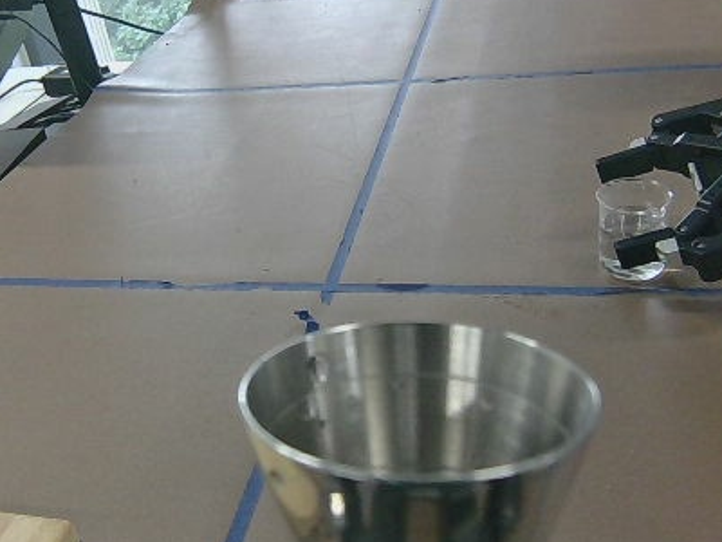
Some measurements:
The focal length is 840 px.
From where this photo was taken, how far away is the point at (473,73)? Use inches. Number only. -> 37.5
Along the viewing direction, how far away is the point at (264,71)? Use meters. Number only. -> 1.048
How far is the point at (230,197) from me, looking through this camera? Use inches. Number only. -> 30.7
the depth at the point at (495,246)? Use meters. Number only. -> 0.656
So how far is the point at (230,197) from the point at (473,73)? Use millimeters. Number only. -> 343
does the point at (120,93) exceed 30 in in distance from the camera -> yes
